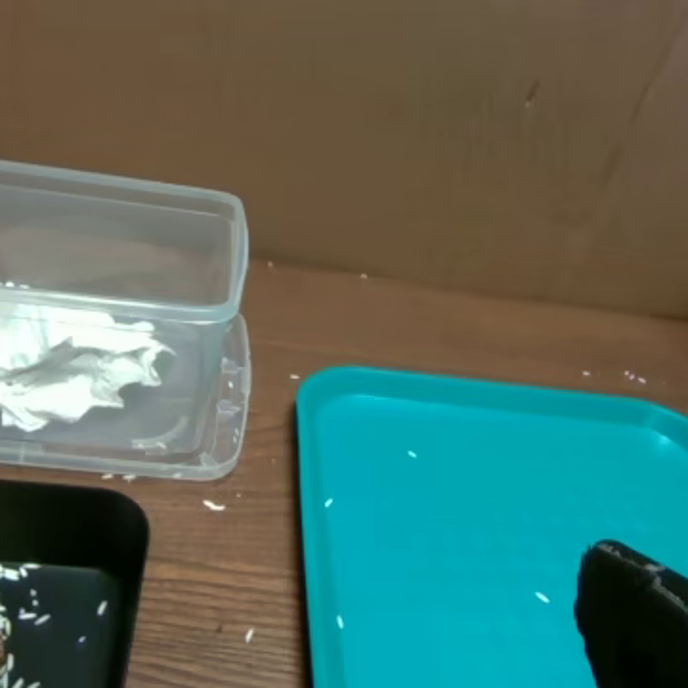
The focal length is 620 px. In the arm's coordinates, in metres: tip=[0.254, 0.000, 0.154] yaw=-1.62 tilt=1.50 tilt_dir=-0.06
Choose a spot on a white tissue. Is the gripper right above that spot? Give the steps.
White tissue: at (39, 364)
Where the gripper would land: below the picture
Gap right in the picture ≈ -0.110 m
Gap up in the picture ≈ 0.208 m
Picture right, in the arm's axes = (cos(yaw), sin(yaw)) = (cos(-1.62), sin(-1.62)) = (-0.049, -0.999)
Picture up, in the arm's axes = (-sin(yaw), cos(yaw)) = (0.999, -0.049)
Move = gap right × picture right + gap up × picture up = -0.110 × (-0.049, -0.999) + 0.208 × (0.999, -0.049) = (0.213, 0.100) m
New position = tip + move = (0.254, 0.000) + (0.213, 0.100) = (0.467, 0.100) m
Length of the move = √(0.213² + 0.100²) = 0.235 m
Lined up (within 0.02 m)? 0.235 ≥ 0.02, so no
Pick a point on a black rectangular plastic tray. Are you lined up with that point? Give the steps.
Black rectangular plastic tray: at (73, 528)
Where the gripper would land: below the picture
Gap right in the picture ≈ -0.068 m
Gap up in the picture ≈ 0.126 m
Picture right, in the arm's axes = (cos(yaw), sin(yaw)) = (cos(-1.62), sin(-1.62)) = (-0.049, -0.999)
Picture up, in the arm's axes = (-sin(yaw), cos(yaw)) = (0.999, -0.049)
Move = gap right × picture right + gap up × picture up = -0.068 × (-0.049, -0.999) + 0.126 × (0.999, -0.049) = (0.129, 0.062) m
New position = tip + move = (0.254, 0.000) + (0.129, 0.062) = (0.383, 0.062) m
Length of the move = √(0.129² + 0.062²) = 0.143 m
Lined up (within 0.02 m)? 0.143 ≥ 0.02, so no
